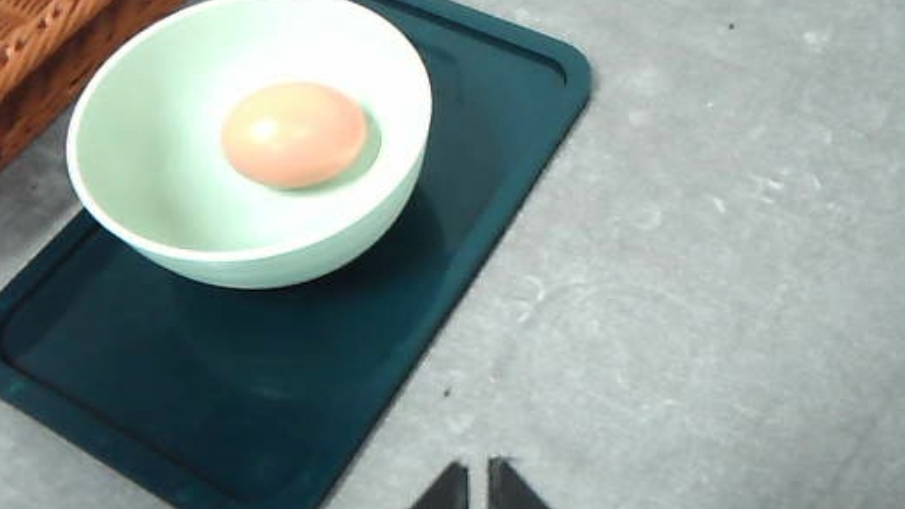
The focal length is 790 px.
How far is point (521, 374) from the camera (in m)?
0.31
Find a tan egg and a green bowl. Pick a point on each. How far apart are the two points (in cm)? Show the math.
Tan egg: pixel (297, 136), depth: about 31.7 cm
Green bowl: pixel (164, 213), depth: about 32.3 cm
Difference across the image: about 6.3 cm
Depth difference = 32.3 - 31.7 = 0.6 cm
Straight-line distance = sqrt(difference across the image^2 + depth difference^2) = sqrt(6.3^2 + 0.6^2) = 6.3 cm
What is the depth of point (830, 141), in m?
0.36
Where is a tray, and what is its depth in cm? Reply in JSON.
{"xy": [340, 387], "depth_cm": 30.5}
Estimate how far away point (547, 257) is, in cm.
33.6
